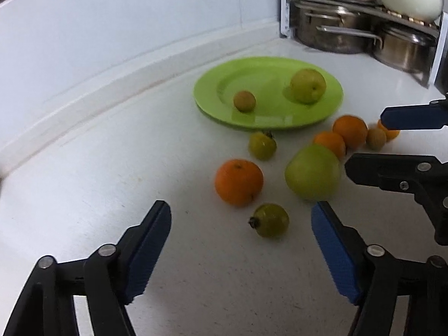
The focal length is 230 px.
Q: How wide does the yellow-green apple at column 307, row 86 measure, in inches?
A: ~2.0 in
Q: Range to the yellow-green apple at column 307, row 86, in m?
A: ~0.290 m
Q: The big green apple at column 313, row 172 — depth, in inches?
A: ~7.0 in
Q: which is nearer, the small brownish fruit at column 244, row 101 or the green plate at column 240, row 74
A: the small brownish fruit
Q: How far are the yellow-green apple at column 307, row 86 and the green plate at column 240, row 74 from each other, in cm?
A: ~13.8 cm
